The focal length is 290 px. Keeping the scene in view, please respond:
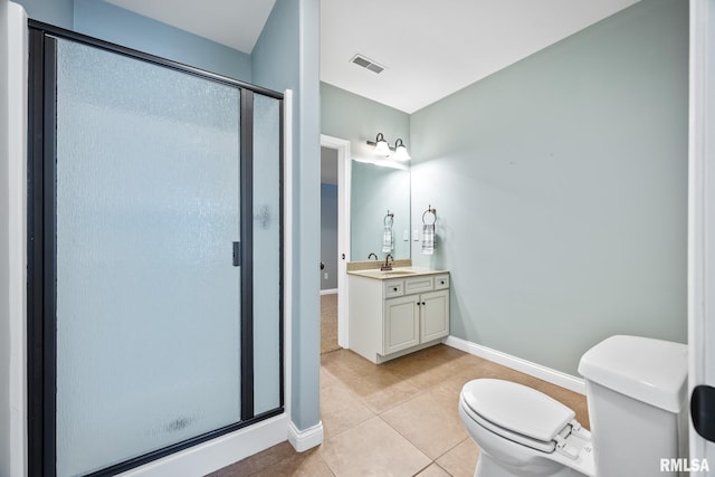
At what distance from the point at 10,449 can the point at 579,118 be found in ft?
11.7

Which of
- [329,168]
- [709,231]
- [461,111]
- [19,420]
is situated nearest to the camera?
[709,231]

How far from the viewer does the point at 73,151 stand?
1.19 m

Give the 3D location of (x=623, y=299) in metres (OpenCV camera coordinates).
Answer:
(1.83, 0.42, 1.97)

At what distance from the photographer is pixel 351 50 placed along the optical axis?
7.85 feet

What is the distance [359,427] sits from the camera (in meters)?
1.80

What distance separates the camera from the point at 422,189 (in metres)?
3.40

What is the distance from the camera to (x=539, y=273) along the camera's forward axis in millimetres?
2402

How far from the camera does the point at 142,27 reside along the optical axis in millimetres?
2078

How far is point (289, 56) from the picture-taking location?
1.72 metres

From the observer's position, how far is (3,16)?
1.02 meters

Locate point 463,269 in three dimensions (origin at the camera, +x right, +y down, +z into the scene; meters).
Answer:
(1.10, 0.33, 2.98)

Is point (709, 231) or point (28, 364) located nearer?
point (709, 231)

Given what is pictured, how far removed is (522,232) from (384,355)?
1649mm

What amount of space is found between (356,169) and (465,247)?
143 cm

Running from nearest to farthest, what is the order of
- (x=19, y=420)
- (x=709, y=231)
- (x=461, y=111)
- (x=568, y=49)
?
(x=709, y=231)
(x=19, y=420)
(x=568, y=49)
(x=461, y=111)

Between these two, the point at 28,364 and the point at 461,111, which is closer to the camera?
the point at 28,364

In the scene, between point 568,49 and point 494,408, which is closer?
point 494,408

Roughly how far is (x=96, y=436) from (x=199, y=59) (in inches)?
99.7

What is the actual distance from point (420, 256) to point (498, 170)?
1269 millimetres

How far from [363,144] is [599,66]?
2.04 m

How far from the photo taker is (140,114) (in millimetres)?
1328

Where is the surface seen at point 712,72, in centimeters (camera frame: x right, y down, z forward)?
(54, -26, 44)
